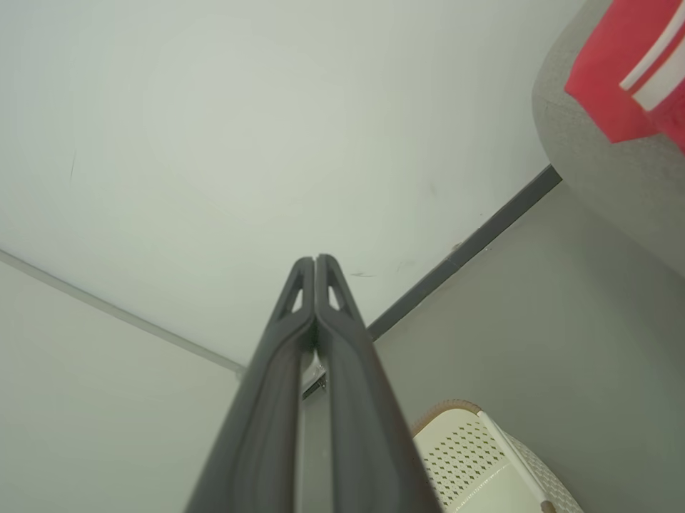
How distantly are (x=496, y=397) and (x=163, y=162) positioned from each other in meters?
0.76

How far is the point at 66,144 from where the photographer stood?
675 millimetres

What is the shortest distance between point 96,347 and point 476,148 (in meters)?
0.98

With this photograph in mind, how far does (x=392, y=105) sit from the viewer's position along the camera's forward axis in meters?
0.67

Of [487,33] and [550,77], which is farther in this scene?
[487,33]

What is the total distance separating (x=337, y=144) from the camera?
0.70m

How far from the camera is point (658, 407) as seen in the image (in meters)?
0.44

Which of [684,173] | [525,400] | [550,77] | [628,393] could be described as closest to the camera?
[684,173]

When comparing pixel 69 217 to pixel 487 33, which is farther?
pixel 69 217

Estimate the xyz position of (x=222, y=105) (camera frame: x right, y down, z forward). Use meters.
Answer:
(-0.220, -0.279, 0.655)

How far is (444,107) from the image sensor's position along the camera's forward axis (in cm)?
67.7

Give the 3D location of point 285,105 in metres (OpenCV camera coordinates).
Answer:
(-0.106, -0.274, 0.661)

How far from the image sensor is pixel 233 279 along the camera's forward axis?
2.818 ft

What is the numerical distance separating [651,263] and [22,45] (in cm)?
107.4

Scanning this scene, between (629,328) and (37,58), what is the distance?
1048 mm

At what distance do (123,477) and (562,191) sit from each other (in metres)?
1.06

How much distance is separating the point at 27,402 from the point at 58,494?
8.00 inches

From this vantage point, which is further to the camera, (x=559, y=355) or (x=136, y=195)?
(x=136, y=195)

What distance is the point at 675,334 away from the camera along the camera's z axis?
472mm

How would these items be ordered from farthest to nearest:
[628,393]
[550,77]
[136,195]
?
1. [136,195]
2. [628,393]
3. [550,77]

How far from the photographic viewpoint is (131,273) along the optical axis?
0.84m

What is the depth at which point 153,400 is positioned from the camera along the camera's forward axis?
0.83 m

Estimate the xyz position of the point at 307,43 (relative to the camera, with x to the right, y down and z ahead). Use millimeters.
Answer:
(-59, -353, 613)
